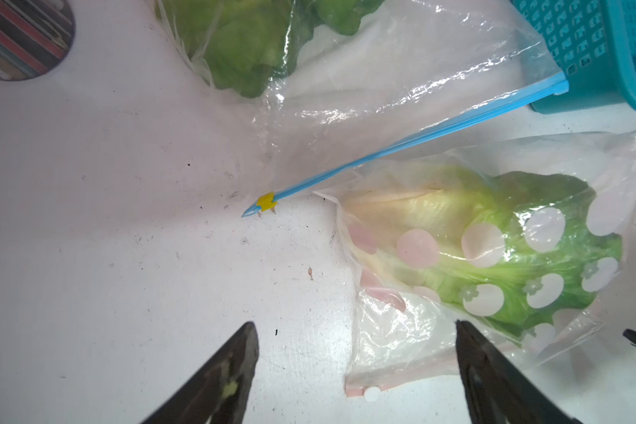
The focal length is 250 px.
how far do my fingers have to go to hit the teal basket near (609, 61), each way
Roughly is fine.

18 cm right, 9 cm up, 14 cm forward.

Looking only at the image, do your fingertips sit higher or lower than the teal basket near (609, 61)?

Lower.

